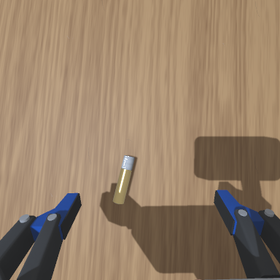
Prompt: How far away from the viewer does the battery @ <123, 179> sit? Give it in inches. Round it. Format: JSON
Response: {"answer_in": 7}

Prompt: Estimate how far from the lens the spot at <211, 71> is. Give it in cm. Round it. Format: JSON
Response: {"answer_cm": 18}

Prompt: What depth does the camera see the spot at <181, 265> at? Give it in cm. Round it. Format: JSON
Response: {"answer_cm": 17}

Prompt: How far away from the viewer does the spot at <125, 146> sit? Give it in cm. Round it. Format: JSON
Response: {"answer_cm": 18}

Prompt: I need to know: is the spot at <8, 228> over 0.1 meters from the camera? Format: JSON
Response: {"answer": true}

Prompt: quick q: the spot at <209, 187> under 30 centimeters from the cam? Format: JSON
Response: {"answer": true}

